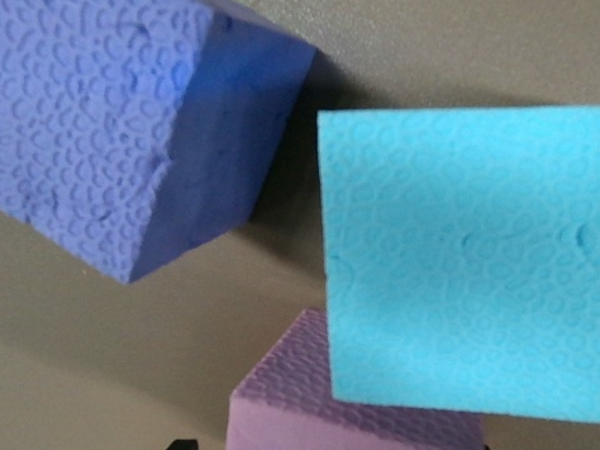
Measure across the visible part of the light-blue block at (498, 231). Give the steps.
Actual span ~ 5.8 cm
Opposite edges: (498, 109), (498, 412)
Apparent span = 412 - 109 = 303 px
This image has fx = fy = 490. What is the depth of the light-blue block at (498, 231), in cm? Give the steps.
Depth = focal length * actual span / apparent span = 490 * 5.8 / 303 = 9.4 cm
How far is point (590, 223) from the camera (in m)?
0.084
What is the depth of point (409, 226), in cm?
9.0
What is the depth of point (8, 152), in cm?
10.2
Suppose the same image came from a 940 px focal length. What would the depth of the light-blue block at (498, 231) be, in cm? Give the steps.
Depth = focal length * actual span / apparent span = 940 * 5.8 / 303 = 18.0 cm
